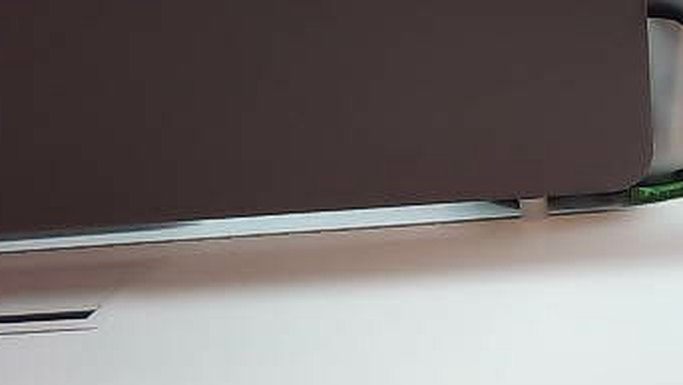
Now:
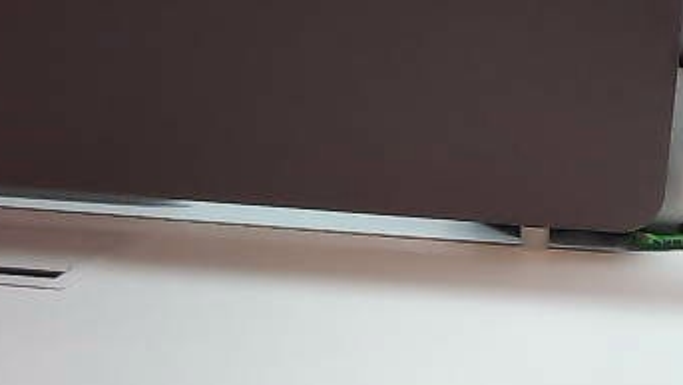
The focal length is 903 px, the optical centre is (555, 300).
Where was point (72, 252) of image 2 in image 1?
[100, 288]
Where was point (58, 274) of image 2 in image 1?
[89, 313]
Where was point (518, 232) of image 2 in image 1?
[517, 204]
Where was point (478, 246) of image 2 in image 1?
[480, 224]
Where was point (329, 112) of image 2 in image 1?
[317, 118]
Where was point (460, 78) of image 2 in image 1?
[437, 66]
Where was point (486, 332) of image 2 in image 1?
[498, 313]
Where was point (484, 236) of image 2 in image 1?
[485, 213]
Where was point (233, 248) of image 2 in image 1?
[249, 262]
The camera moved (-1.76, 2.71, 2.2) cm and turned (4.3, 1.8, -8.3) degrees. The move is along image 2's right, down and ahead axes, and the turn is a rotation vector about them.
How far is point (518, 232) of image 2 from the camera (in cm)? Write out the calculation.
Same point in image 1: (517, 204)
Lens distortion: small
Corrected for the turn = (517, 204) rotated by (-4.3, -1.8, 8.3) degrees = (498, 265)
Shift in y = 265 - 232 = 33 px
Pixels from centre = 265 - 300 = -35 px
Depth = (focal length * move down - pixels from centre * move ahead) / shift = (903 * 2.71 - (-35) * 2.2) / 33 = (2447.13 - (-77)) / 33 = 2524.13 / 33 = 76.5 cm
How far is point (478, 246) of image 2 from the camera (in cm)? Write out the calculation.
Same point in image 1: (480, 224)
Lens distortion: small
Corrected for the turn = (480, 224) rotated by (-4.3, -1.8, 8.3) degrees = (459, 280)
Shift in y = 280 - 246 = 34 px
Pixels from centre = 280 - 300 = -20 px
Depth = (focal length * move down - pixels from centre * move ahead) / shift = (903 * 2.71 - (-20) * 2.2) / 34 = (2447.13 - (-44)) / 34 = 2491.13 / 34 = 73.3 cm
